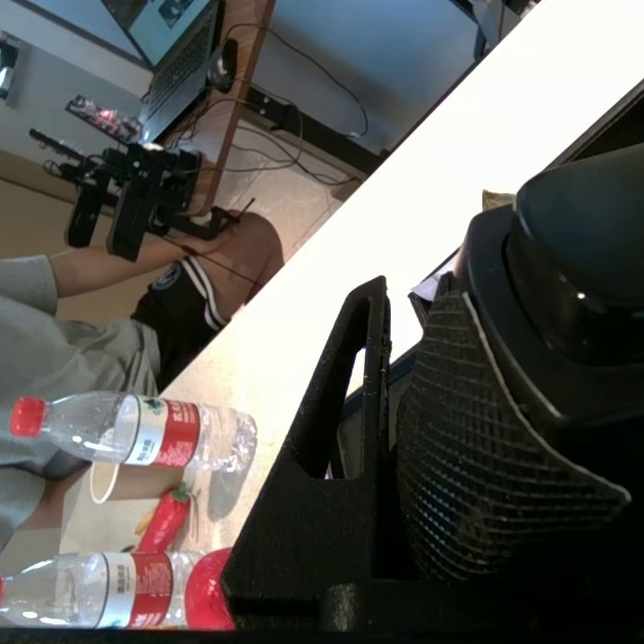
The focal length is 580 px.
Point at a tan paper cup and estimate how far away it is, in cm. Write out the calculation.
Location: (118, 481)
Opposite edges: (89, 483), (179, 483)
Size in pixels = 179 - 89 = 90 px
Physical size ~ 10.0 cm
Distance from the camera = focal length * physical size / size in pixels = 580 * 10.0 / 90 = 64.4 cm
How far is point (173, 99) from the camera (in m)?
1.24
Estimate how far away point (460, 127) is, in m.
0.46
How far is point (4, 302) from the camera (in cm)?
114.6
